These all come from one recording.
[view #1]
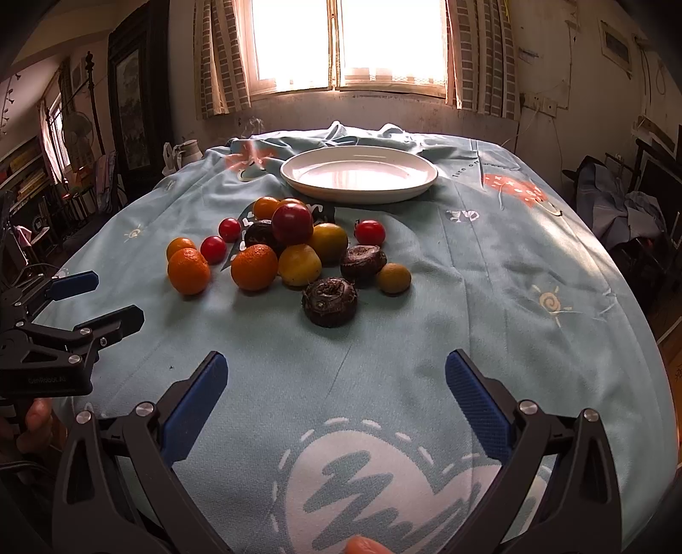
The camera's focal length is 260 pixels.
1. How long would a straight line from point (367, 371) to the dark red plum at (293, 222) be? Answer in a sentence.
The Euclidean distance from point (367, 371) to the dark red plum at (293, 222) measures 13.6 cm.
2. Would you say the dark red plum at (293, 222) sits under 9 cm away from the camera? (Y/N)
N
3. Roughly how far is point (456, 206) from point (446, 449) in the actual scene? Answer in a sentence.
Measured point to point, point (456, 206) and point (446, 449) are 31.8 cm apart.
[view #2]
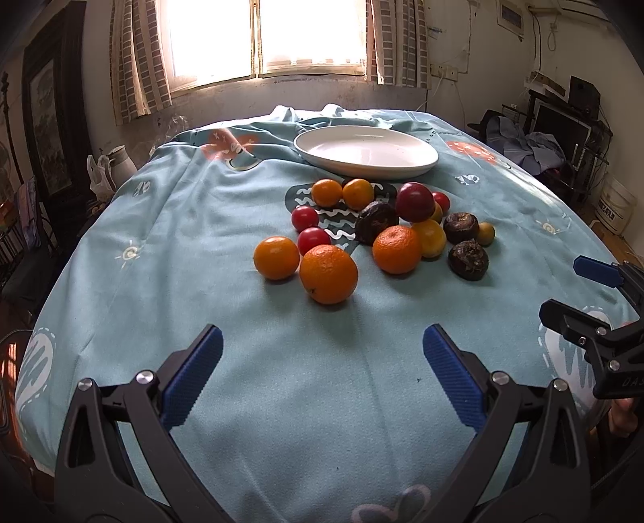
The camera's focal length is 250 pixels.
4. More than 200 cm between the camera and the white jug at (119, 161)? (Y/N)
N
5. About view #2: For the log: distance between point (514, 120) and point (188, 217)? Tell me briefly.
Point (514, 120) and point (188, 217) are 172.3 cm apart.
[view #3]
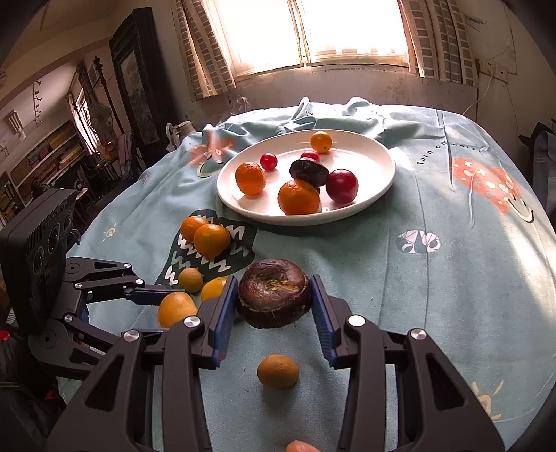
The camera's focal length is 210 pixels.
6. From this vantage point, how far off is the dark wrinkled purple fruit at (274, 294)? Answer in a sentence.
The dark wrinkled purple fruit at (274, 294) is at a depth of 10.3 cm.
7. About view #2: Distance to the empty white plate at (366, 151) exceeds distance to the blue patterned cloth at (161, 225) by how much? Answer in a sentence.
From the camera, the empty white plate at (366, 151) is more distant than the blue patterned cloth at (161, 225) by 16.0 cm.
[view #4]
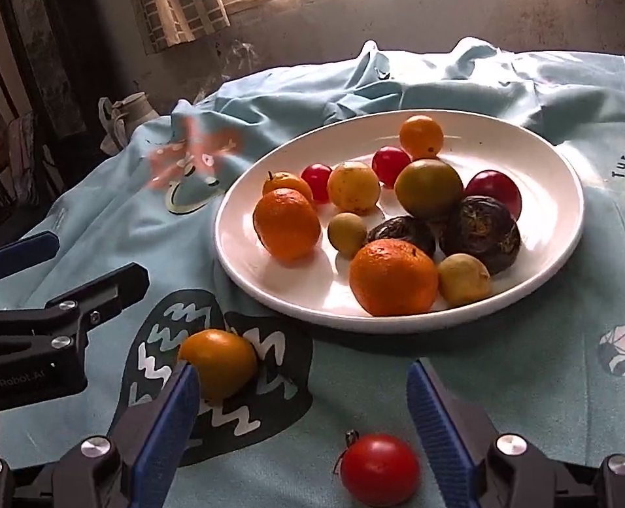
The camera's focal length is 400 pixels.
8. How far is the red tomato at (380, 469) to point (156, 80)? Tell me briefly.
Straight-line distance, the red tomato at (380, 469) to point (156, 80): 164.0 cm.
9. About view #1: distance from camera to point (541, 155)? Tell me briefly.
The camera sees point (541, 155) at a depth of 88.8 cm.
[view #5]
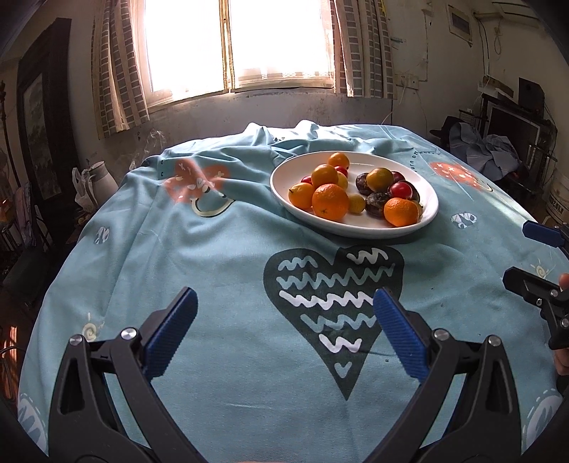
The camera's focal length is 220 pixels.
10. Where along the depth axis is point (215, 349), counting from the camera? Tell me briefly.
Along the camera's viewing axis, point (215, 349) is 15.3 cm out.
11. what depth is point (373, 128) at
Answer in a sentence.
From the viewpoint of this photo, point (373, 128) is 64.1 cm away.
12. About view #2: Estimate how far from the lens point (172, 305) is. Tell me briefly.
The picture puts point (172, 305) at a depth of 18.8 cm.
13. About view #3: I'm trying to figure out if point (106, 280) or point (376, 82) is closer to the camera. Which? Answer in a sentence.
Comparing how far point (106, 280) and point (376, 82) are from the camera, the nearer is point (106, 280).
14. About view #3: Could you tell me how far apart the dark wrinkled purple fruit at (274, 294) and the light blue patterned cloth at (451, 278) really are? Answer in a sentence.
The light blue patterned cloth at (451, 278) lies at a distance from the dark wrinkled purple fruit at (274, 294) of about 15.6 cm.
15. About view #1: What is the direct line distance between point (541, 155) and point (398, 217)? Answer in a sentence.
A string stretched from point (541, 155) to point (398, 217) would measure 120.3 cm.
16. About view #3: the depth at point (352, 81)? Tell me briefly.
From the lens, point (352, 81) is about 84.4 cm away.
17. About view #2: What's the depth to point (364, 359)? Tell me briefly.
In camera coordinates, point (364, 359) has a depth of 15.4 cm.
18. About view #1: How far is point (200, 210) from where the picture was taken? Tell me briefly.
In camera coordinates, point (200, 210) has a depth of 37.4 cm.
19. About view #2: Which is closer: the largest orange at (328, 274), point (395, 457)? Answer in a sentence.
The largest orange at (328, 274) and point (395, 457) differ in depth, and the closer of them is point (395, 457).
